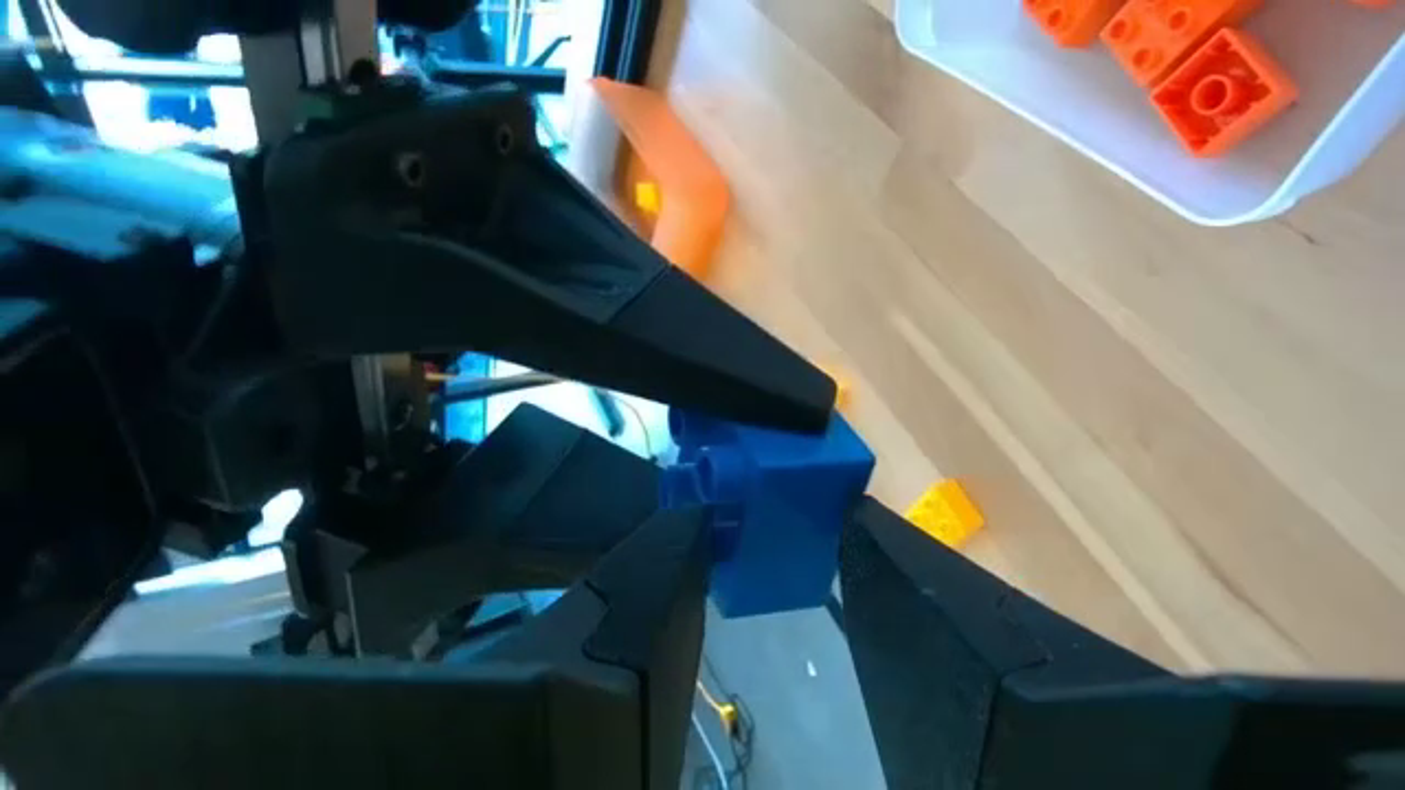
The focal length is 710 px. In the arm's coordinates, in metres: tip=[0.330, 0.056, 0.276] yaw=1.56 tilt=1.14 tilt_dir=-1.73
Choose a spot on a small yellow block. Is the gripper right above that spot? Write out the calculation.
Small yellow block: pixel (945, 510)
Going straight down, the gripper lands at: (773, 527)
Gap right in the image: about -0.213 m, ignoring height (the point only appears right of the landing spot because of the viewpoint)
Gap up in the image: about -0.110 m, ignoring height (the point only appears above the landing spot because of the viewpoint)
Image right, in the arm's axes = (cos(yaw), sin(yaw)) = (cos(1.56), sin(1.56)) = (0.011, 1.000)
Image up, in the arm's axes = (-sin(yaw), cos(yaw)) = (-1.000, 0.011)
Move = gap right * image right + gap up * image up = -0.213 * (0.011, 1.000) + (-0.110) * (-1.000, 0.011) = (0.108, -0.214) m
New position = tip + move = (0.330, 0.056) + (0.108, -0.214) = (0.438, -0.158) m
Length of the move = sqrt(0.108^2 + (-0.214)^2) = 0.240 m
Lined up (within 0.02 m)? 0.240 >= 0.02, so no
